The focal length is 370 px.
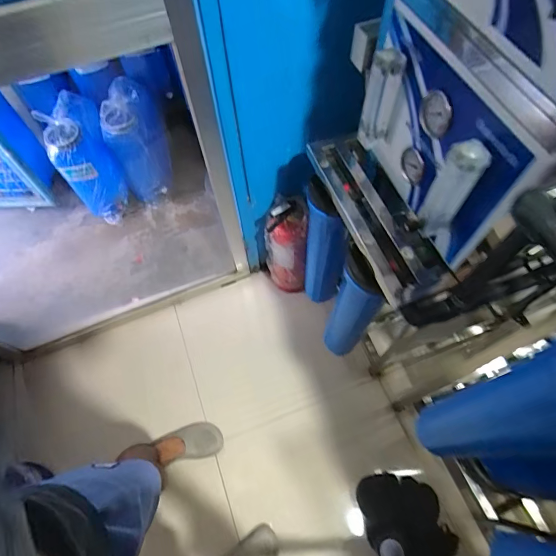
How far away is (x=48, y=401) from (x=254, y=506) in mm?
718

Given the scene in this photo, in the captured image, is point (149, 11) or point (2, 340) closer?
point (149, 11)

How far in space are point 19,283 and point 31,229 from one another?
246mm

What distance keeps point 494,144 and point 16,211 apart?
1783 millimetres

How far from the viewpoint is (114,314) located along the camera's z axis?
131.7cm

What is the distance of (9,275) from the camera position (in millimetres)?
1490

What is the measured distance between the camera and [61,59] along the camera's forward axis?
1.871ft

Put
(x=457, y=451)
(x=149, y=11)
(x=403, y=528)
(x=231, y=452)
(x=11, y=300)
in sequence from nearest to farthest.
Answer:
(x=149, y=11) → (x=457, y=451) → (x=403, y=528) → (x=231, y=452) → (x=11, y=300)

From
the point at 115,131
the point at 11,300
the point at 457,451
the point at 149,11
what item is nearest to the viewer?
the point at 149,11

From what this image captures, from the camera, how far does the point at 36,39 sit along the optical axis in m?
0.527

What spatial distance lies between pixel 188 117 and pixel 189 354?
98.1 centimetres

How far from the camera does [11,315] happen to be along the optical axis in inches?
55.78

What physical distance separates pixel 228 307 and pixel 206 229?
1.223ft

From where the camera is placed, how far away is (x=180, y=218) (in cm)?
159.2

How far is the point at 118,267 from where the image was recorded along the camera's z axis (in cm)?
148.0

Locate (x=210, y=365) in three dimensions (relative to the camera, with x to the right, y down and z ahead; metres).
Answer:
(-0.239, 0.311, 1.303)

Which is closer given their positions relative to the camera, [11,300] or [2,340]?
[2,340]

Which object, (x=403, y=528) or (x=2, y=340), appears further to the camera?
(x=2, y=340)

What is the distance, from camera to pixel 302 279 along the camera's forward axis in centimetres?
123.7

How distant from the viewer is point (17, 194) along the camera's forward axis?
4.919 ft

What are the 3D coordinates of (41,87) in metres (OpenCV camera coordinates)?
(-0.839, -0.676, 1.304)

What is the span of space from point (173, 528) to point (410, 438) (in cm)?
76.8

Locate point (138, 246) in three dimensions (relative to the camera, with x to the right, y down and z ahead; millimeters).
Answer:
(-579, -129, 1525)
